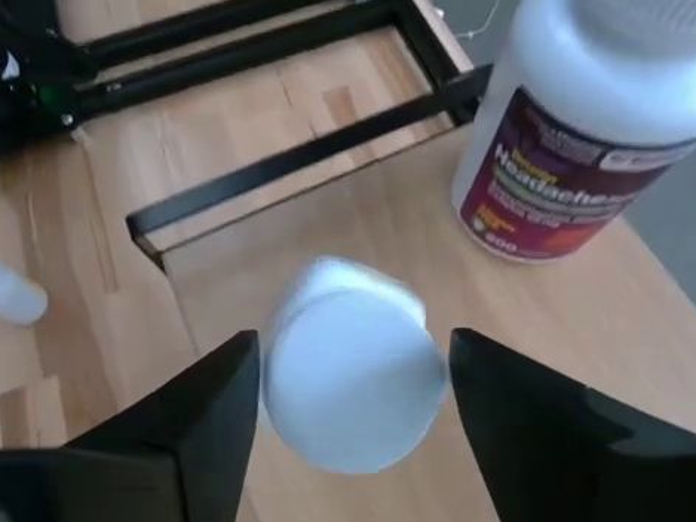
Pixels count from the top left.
The dark red label @ 560,177 is positioned to the gripper's right.
To land the fingertips on the small white medicine bottle @ 350,380, translate the gripper 0 cm to the left, 0 cm down and 1 cm back.
